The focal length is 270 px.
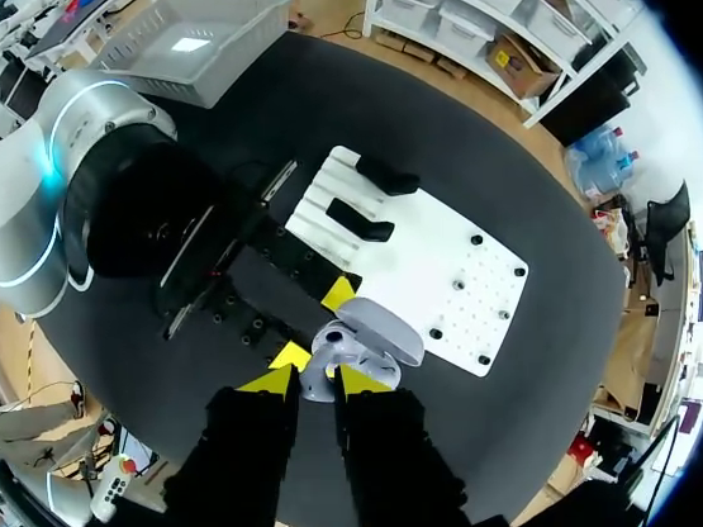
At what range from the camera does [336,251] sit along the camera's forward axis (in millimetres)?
279

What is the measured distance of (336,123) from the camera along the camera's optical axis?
30.5 centimetres

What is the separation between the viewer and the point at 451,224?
29.8cm

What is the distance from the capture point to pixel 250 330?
0.135m

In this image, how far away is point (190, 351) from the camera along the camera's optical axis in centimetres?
25.3

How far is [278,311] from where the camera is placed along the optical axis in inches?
10.71

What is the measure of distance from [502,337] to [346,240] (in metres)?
0.230

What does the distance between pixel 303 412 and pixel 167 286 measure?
216mm

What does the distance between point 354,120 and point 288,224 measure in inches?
6.37

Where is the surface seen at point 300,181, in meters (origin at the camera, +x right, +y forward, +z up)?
(-0.056, 0.291, 0.093)

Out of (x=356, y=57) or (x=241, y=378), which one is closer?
(x=241, y=378)

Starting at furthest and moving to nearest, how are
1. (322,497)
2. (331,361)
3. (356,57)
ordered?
(356,57), (322,497), (331,361)

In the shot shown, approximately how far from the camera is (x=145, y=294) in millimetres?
251

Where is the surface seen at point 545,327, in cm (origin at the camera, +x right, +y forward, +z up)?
(28.9, 31.1, -9.0)

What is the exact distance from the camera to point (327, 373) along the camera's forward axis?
127 millimetres

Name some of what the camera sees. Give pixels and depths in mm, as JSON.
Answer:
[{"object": "case", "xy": [373, 342], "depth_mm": 122}]

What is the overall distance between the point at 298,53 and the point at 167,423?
0.560 metres

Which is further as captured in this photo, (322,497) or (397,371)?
(322,497)
